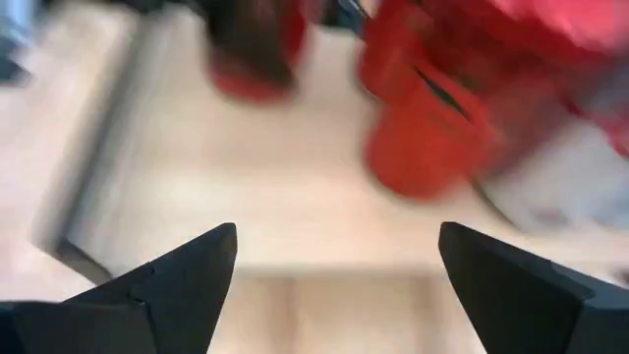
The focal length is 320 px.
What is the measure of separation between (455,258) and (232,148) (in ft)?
0.404

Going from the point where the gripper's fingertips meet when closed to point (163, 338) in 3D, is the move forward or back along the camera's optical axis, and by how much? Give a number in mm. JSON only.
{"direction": "back", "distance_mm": 45}

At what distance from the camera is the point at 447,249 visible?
10.1cm

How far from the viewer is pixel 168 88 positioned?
0.610 feet

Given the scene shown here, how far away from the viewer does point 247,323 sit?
0.258 m

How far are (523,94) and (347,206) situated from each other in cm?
9.2

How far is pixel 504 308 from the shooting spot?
7.5 cm

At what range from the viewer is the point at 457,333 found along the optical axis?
0.289 metres

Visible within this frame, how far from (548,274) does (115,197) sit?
0.524 ft

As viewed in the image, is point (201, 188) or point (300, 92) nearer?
point (201, 188)

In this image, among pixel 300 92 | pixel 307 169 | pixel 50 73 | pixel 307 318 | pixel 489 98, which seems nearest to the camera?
pixel 489 98

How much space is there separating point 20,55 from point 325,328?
1.466ft

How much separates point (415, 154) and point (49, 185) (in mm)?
318

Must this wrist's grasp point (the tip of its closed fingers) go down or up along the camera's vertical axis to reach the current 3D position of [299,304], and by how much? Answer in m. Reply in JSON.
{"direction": "down", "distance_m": 0.091}

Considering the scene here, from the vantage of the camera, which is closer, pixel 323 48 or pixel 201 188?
pixel 201 188

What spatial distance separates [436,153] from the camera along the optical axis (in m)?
0.151

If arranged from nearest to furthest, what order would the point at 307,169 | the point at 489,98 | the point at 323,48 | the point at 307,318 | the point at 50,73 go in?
the point at 489,98, the point at 307,169, the point at 323,48, the point at 307,318, the point at 50,73

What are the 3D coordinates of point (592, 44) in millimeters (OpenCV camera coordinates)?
(87, -41, 97)

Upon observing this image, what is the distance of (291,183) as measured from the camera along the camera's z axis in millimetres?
169

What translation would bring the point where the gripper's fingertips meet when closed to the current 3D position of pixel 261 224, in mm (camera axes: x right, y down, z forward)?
(-35, 4, 43)

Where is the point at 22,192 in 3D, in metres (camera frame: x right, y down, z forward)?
(-0.257, 0.012, 0.277)

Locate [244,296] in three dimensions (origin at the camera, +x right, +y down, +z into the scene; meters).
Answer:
(-0.058, 0.101, 0.269)

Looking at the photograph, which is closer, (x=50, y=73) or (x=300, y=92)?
(x=300, y=92)

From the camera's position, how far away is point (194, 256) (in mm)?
77

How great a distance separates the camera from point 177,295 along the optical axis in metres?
0.068

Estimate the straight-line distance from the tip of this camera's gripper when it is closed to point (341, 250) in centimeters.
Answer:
4.9

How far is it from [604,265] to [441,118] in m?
0.149
